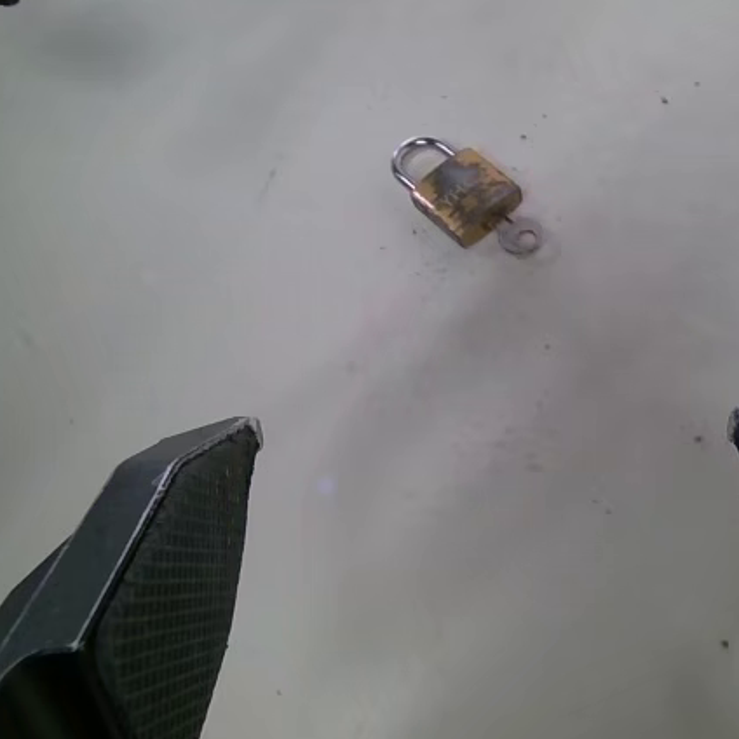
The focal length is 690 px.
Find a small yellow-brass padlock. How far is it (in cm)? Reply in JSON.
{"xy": [467, 196], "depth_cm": 17.7}
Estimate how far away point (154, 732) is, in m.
0.064
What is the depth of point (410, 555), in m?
0.148
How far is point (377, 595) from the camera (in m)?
0.145
